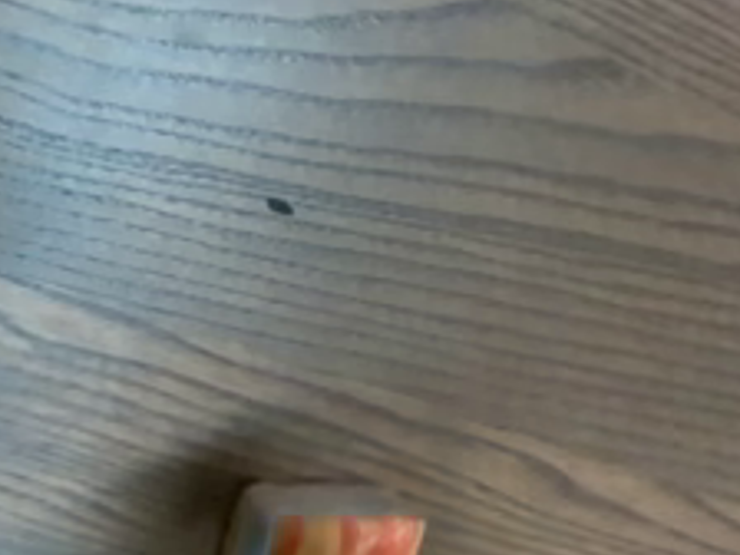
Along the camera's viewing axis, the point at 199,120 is 28.7 centimeters out.
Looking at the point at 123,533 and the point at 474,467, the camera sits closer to the point at 123,533.
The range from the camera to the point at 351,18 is 30.1 centimeters.
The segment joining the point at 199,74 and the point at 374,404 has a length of 11.6 centimeters.
